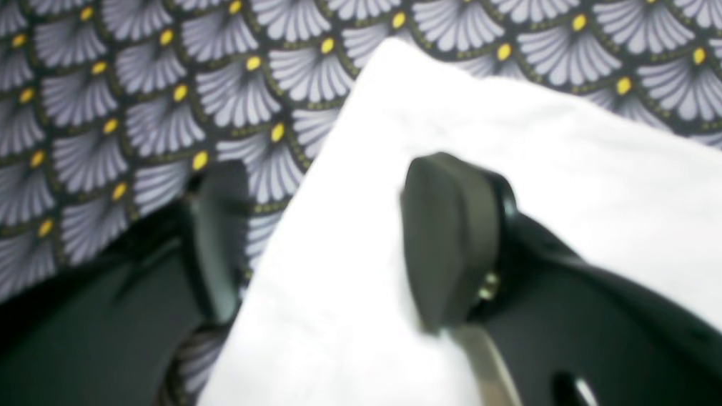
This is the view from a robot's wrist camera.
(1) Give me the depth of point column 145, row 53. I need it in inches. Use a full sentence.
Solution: From the viewpoint of this photo, point column 145, row 53 is 5.7 inches away.
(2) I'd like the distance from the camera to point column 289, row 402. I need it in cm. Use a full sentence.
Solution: The range from the camera to point column 289, row 402 is 10.2 centimetres.
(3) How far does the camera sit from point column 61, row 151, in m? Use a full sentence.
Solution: The distance from the camera to point column 61, row 151 is 0.133 metres.
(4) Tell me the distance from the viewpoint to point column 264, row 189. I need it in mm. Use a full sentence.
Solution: From the viewpoint of this photo, point column 264, row 189 is 127 millimetres away.
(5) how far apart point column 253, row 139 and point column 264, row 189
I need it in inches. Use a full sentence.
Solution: The real-world distance between point column 253, row 139 and point column 264, row 189 is approximately 0.8 inches.
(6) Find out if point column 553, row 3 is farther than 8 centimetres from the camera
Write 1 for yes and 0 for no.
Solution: 1
